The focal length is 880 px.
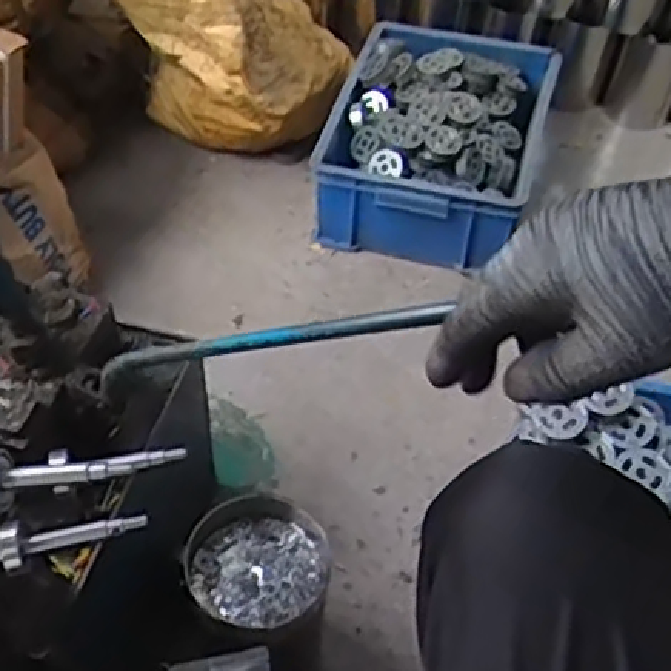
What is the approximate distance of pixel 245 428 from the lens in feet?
3.70

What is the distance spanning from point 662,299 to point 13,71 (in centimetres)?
94.4

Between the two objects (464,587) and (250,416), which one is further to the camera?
(250,416)

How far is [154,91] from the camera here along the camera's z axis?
59.22 inches

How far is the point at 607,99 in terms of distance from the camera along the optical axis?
163.1 cm

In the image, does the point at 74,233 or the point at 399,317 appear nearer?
the point at 399,317

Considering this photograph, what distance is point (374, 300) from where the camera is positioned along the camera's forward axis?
129.9 centimetres

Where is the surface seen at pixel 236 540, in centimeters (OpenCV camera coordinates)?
(-9.2, 19.1, 81.0)

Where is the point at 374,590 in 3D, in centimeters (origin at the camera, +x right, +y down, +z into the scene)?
(4.4, 28.5, 98.0)

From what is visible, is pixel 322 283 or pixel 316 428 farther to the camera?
pixel 322 283

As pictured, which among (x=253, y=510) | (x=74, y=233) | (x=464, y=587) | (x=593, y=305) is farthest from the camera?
(x=74, y=233)

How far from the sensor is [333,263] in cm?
131.8

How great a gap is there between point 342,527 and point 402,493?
0.09 m

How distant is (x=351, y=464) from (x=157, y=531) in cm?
33.4

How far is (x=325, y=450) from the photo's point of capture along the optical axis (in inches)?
43.35

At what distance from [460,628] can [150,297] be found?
0.94 m

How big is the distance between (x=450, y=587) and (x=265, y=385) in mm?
687

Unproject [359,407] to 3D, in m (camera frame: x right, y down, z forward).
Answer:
(0.030, 0.092, 1.133)

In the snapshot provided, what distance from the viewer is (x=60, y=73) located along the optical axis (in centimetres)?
136.6

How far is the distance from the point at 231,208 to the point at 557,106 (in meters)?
0.65

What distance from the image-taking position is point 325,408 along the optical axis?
1.13 meters

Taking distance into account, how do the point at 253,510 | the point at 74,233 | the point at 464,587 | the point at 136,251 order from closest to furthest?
the point at 464,587 < the point at 253,510 < the point at 74,233 < the point at 136,251

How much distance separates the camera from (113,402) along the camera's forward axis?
707 mm
